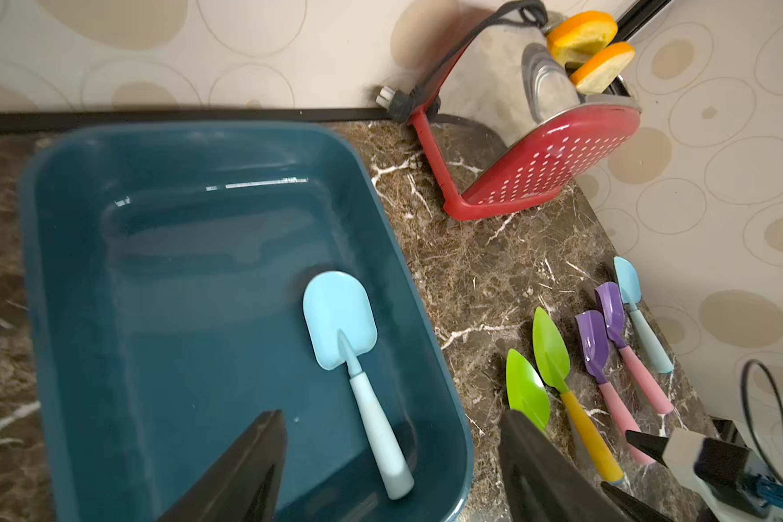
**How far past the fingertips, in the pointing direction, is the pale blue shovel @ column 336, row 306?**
The along-axis distance from the fingertips to the pale blue shovel @ column 336, row 306 works out to 18.6 centimetres.

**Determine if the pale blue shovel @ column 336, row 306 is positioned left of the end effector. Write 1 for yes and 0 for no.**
1

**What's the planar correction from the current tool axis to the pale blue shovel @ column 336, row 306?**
The in-plane displacement from the gripper axis to the pale blue shovel @ column 336, row 306 amounts to 5.5 centimetres left and 9.2 centimetres down.

